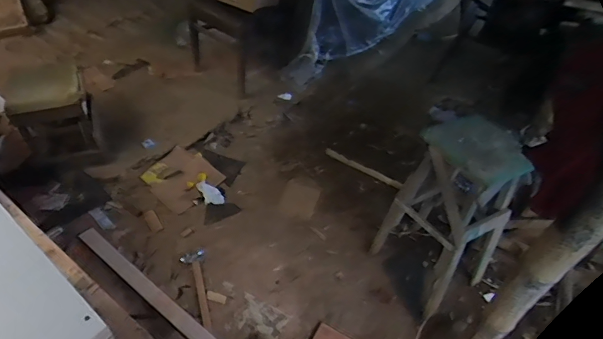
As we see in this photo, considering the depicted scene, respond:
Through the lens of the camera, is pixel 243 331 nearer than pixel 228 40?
Yes

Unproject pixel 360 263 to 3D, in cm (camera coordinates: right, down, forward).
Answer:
(26.5, 42.2, 187.0)

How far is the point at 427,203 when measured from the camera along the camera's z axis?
1.81 metres

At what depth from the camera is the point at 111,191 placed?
2.00 m

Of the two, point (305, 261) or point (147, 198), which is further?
point (147, 198)

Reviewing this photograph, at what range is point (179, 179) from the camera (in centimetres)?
206.2

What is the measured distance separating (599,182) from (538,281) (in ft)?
1.14

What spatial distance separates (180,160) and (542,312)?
1754mm

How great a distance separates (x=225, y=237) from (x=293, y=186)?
45.2 centimetres

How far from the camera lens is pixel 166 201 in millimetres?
2003

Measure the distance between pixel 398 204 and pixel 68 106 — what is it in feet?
4.87

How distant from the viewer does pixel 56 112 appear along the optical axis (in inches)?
73.04

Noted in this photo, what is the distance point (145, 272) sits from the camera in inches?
68.11

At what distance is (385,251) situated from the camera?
72.83 inches

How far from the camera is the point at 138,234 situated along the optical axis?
73.02 inches

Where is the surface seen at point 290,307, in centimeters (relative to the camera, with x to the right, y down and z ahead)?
(-4.7, 56.5, 170.7)

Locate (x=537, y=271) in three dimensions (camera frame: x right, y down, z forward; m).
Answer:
(0.574, 0.247, 1.012)

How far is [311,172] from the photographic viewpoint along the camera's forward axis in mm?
2196

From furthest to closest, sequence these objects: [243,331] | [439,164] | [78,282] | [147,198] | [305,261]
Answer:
[147,198]
[305,261]
[243,331]
[439,164]
[78,282]

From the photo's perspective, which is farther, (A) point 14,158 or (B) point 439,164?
(A) point 14,158

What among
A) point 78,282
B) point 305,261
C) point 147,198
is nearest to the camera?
point 78,282

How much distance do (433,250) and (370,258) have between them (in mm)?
280

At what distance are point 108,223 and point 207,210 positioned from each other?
0.44m
